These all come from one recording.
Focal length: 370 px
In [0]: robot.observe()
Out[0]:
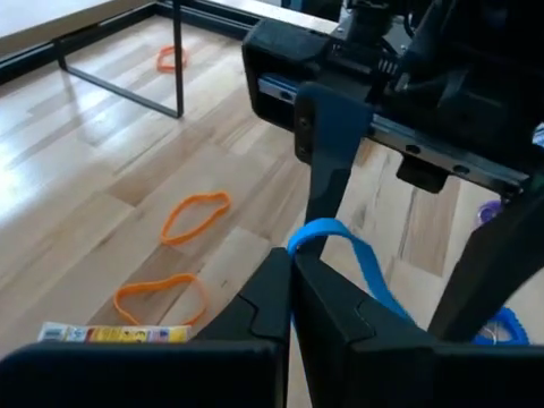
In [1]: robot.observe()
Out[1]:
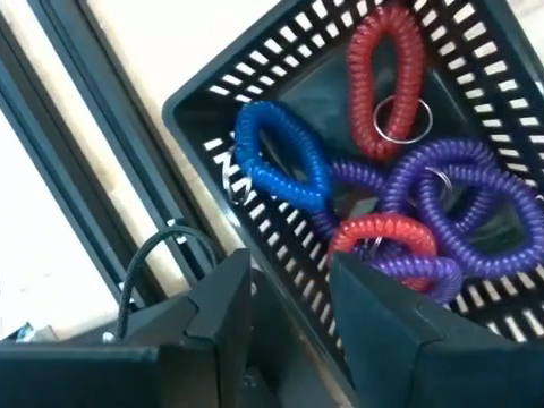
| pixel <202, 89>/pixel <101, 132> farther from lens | pixel <101, 132> |
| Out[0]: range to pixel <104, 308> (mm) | 261 |
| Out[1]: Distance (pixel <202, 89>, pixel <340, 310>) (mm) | 97 |
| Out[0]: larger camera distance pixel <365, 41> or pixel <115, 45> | pixel <115, 45> |
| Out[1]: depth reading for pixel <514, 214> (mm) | 168 |
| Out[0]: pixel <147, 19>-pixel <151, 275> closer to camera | pixel <151, 275> |
